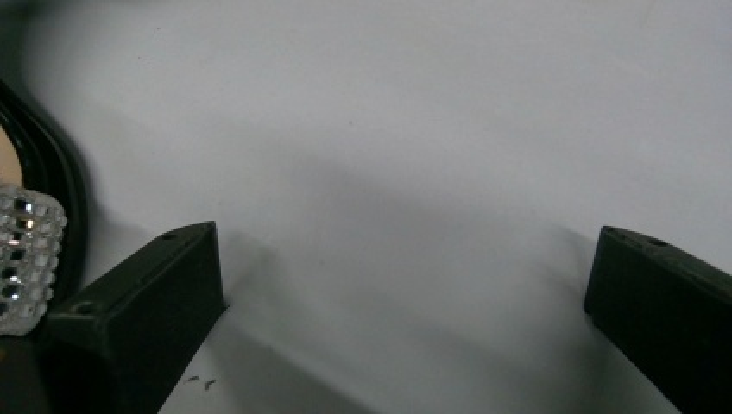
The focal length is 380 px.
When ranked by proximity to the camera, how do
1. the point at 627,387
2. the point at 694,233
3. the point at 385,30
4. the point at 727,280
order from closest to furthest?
1. the point at 727,280
2. the point at 627,387
3. the point at 694,233
4. the point at 385,30

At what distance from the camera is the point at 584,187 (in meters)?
0.118

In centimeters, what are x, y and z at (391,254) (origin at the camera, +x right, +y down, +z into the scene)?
(0.7, 1.4, 10.8)

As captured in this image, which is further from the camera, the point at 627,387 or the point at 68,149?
the point at 68,149

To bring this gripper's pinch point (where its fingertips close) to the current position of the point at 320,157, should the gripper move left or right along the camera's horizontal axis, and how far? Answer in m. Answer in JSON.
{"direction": "left", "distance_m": 0.023}

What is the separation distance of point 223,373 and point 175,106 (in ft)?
0.293

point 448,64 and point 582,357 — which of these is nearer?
point 582,357

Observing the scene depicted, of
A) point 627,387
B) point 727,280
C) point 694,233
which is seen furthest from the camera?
point 694,233

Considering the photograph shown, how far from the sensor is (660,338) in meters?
0.068

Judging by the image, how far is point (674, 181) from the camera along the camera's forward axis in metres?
0.120

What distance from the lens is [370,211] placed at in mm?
113

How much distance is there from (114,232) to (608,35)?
187mm

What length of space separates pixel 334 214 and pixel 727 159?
13.1 cm

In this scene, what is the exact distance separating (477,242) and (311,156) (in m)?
0.058

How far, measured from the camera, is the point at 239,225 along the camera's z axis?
11.1 cm

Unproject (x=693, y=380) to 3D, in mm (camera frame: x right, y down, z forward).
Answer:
(55, 29, 63)

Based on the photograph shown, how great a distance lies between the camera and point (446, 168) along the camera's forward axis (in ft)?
0.392

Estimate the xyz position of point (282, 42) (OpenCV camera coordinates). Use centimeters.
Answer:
(-3.1, -6.2, 14.2)

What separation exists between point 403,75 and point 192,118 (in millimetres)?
75

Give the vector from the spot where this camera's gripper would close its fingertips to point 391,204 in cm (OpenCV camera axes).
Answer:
(-0.1, -0.7, 0.2)

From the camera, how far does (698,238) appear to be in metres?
0.113

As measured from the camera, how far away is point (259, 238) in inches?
4.29

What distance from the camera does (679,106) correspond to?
131 millimetres

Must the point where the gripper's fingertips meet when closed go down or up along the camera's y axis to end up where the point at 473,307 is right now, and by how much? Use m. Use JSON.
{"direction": "down", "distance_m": 0.021}

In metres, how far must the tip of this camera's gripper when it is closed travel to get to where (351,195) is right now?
0.017

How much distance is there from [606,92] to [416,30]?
0.073 meters

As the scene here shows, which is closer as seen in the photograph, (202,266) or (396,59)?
(202,266)
